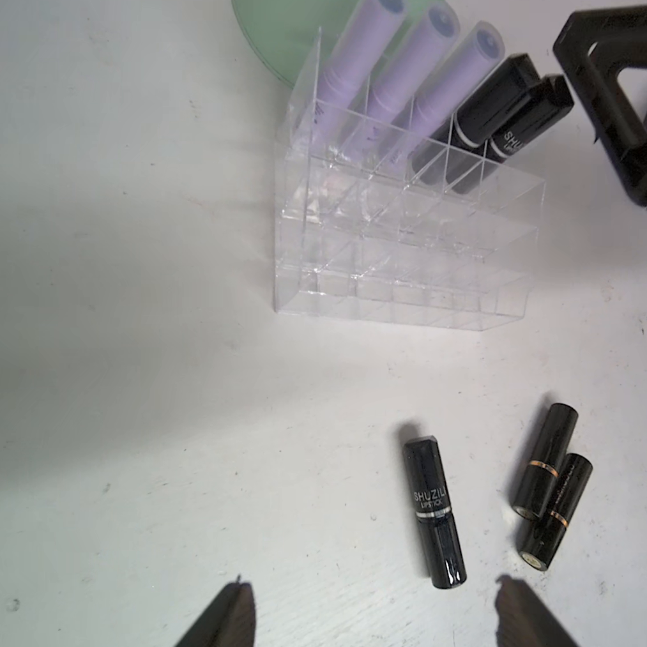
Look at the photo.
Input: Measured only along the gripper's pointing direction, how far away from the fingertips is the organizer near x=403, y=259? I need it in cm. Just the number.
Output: 20.0
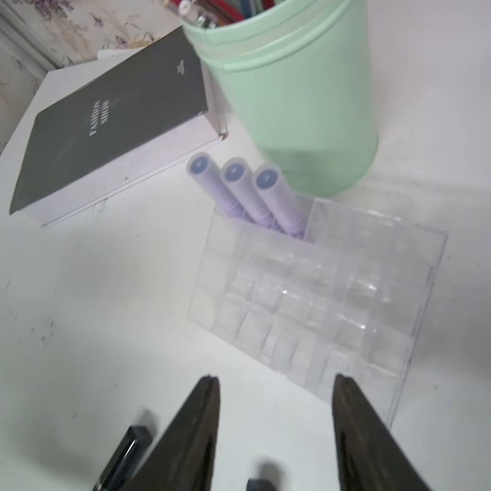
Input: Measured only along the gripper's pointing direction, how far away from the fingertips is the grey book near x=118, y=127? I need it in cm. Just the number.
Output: 28.6
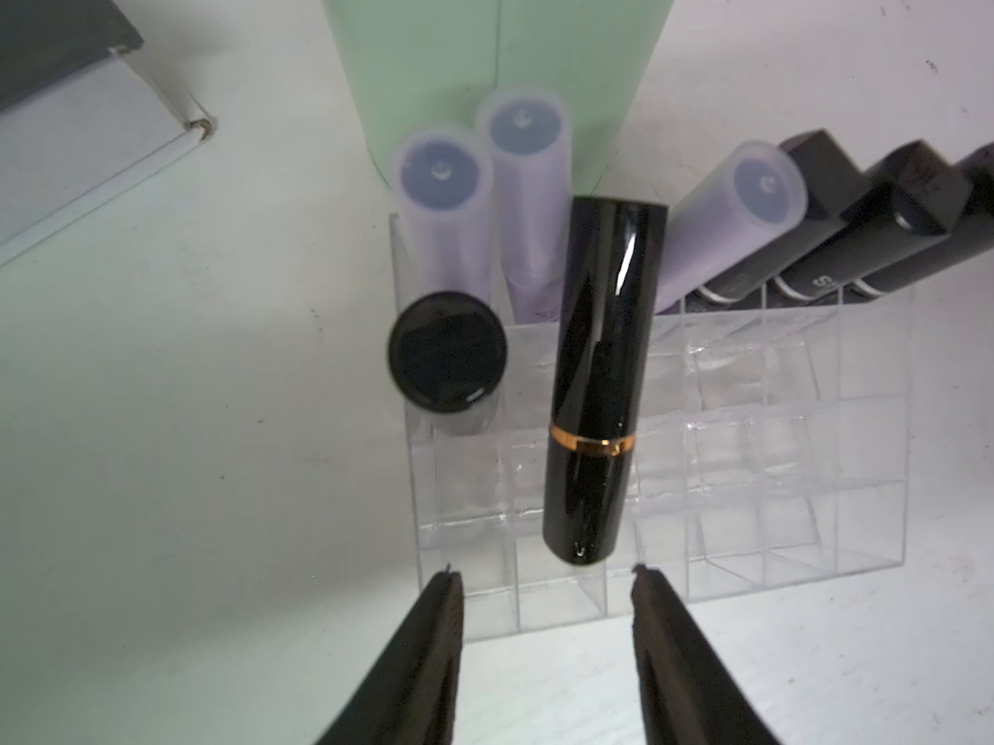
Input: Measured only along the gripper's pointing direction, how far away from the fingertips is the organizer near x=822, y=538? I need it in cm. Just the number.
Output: 6.0
